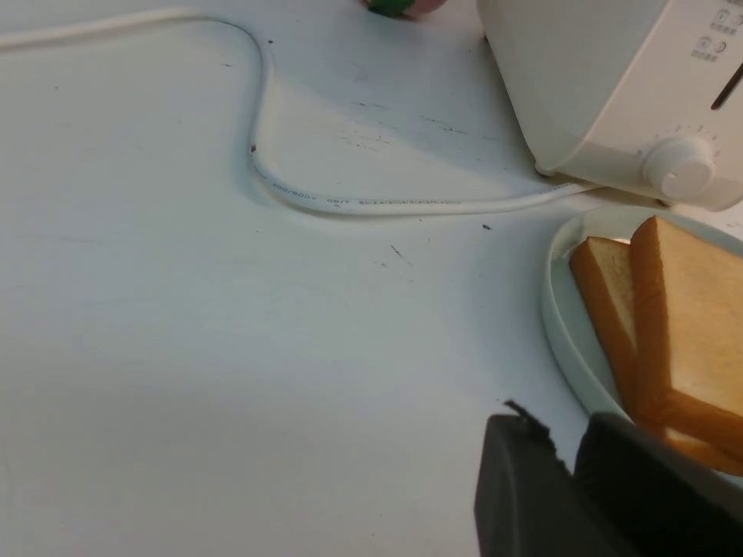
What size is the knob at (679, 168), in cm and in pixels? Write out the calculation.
Actual size ≈ 3.2 cm
Endpoints: (679, 137), (679, 199)
Size in the image = 199 - 137 = 62 px
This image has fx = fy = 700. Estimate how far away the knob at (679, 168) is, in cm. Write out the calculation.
Depth = focal length * actual size / size in the image = 700 * 3.2 / 62 = 36.1 cm
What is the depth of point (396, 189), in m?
0.343
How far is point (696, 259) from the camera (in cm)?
30.2
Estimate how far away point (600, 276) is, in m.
0.300
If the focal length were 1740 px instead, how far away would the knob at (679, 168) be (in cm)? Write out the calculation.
Depth = focal length * actual size / size in the image = 1740 * 3.2 / 62 = 89.8 cm
